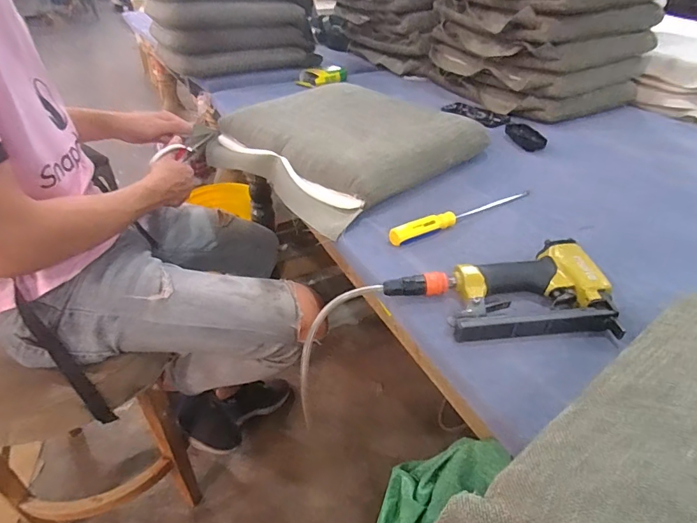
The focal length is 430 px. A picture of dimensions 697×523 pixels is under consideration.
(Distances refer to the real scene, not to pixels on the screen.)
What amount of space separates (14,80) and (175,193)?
0.295 metres

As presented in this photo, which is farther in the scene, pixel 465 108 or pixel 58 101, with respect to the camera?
pixel 465 108

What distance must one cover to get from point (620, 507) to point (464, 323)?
21.2 centimetres

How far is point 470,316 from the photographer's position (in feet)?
1.580

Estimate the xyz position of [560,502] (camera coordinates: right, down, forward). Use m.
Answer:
(0.134, 0.152, 0.275)

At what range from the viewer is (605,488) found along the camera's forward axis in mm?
283

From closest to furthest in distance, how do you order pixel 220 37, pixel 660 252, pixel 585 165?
pixel 660 252 < pixel 585 165 < pixel 220 37

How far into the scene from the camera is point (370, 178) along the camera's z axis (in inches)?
26.16

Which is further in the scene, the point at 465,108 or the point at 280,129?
the point at 465,108

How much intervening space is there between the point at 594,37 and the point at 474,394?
0.991 metres

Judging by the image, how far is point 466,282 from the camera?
0.517m

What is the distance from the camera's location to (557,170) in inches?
34.78

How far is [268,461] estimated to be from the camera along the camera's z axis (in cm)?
114.0

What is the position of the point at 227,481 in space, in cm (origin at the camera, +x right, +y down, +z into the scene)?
(-31.6, 57.1, 111.1)

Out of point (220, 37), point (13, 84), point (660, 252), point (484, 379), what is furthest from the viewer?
point (220, 37)

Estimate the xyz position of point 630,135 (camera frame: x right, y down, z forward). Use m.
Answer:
(0.654, -0.293, 1.015)

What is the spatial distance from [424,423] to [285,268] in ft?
2.355

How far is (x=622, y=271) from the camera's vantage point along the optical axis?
578 millimetres

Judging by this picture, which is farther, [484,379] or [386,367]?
[386,367]

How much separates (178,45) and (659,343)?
1400mm

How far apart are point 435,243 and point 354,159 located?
0.212 meters

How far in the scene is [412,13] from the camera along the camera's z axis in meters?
1.345

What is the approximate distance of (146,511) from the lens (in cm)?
105.3
